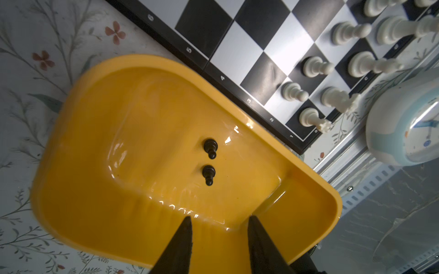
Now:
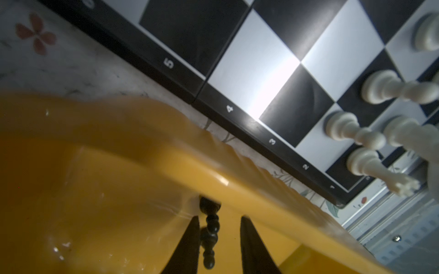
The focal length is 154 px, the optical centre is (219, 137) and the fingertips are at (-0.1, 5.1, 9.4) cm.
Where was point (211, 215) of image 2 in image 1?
[211, 149]
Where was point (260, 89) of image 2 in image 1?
[240, 66]
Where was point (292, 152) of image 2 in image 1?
[262, 108]
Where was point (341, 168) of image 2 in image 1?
[296, 122]
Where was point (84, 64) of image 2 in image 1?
[138, 50]
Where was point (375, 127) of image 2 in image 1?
[316, 94]
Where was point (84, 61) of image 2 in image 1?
[138, 48]
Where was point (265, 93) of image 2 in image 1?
[243, 69]
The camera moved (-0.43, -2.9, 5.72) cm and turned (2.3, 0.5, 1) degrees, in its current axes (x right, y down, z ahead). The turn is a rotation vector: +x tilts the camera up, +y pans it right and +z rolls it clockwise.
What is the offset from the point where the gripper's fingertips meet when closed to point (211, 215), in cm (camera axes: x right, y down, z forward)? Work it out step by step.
Same point in image 1: (211, 149)
Lens distortion: small, but non-square pixels can throw off triangulation
Depth by eye ≈ 10.2 cm
Right of the camera ≈ -0.5 cm
Down from the camera ≈ 4.8 cm
From the fingertips = (right, down, depth) − fingertips = (-0.5, 4.8, 10.2) − (-0.1, 5.1, 9.4) = (-0.4, -0.3, 0.8) cm
Would the fingertips close on that exact spot? maybe
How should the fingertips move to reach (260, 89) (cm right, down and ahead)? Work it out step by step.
Same point in image 1: (240, 66)
Lens distortion: small
Corrected for the turn = (240, 66) rotated by (-2.3, -0.5, -1) degrees = (237, 73)
Parallax in x = 237 − 260 = -23 px
Pixels from centre = 237 − 219 = 18 px
Depth = (focal length × move right − pixels from centre × move ahead) ÷ parallax = (154 × (-0.43) − 18 × 5.72) ÷ (-23) = (-66.22 − 102.96) ÷ (-23) = -169.18 ÷ (-23) = 7.4 cm
Right of the camera ≈ 2.0 cm
Down from the camera ≈ -2.1 cm
From the fingertips = (right, down, depth) − fingertips = (2.0, -2.1, 7.4) − (-0.1, 5.1, 9.4) = (2.1, -7.2, -2.0) cm
Would the fingertips close on that exact spot? no
